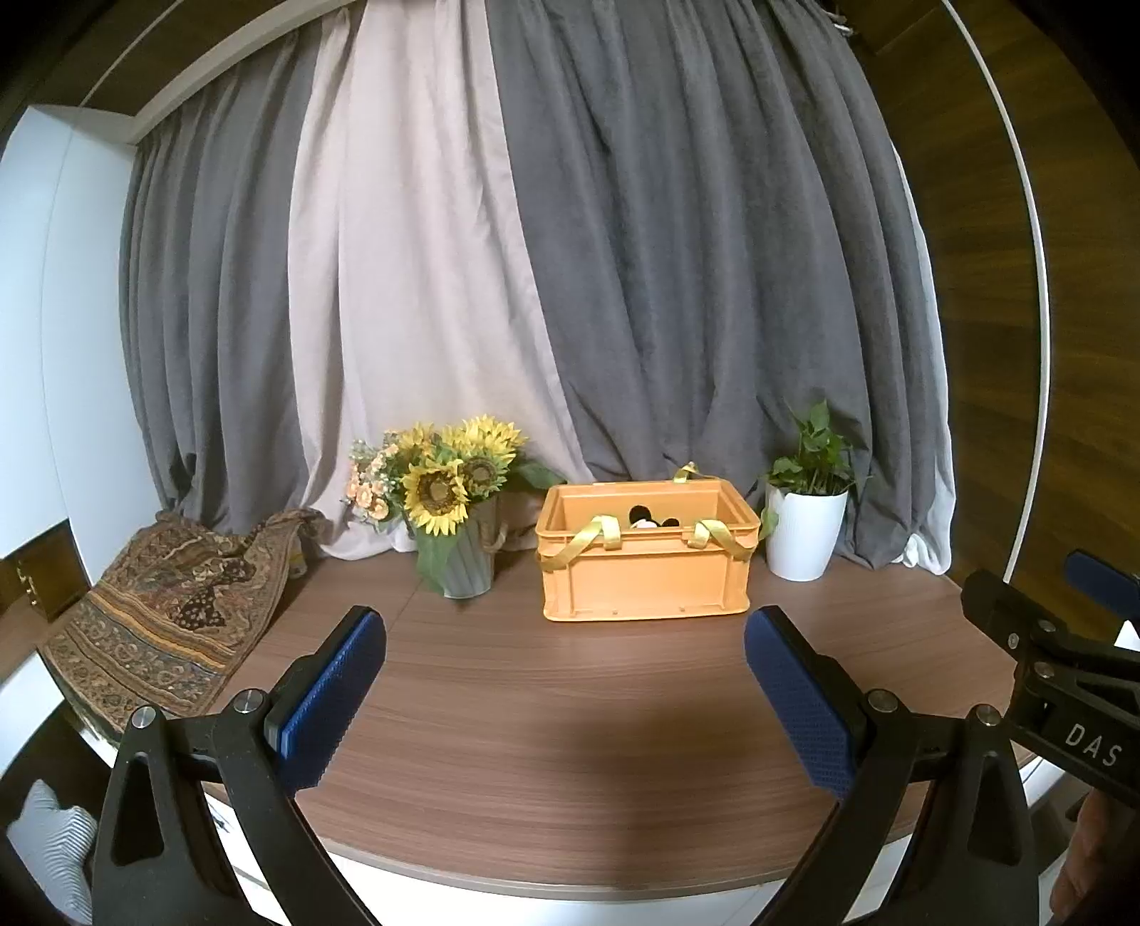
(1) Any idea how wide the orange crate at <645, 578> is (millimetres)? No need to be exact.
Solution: about 284 mm
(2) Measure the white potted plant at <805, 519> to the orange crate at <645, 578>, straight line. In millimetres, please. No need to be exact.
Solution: about 260 mm
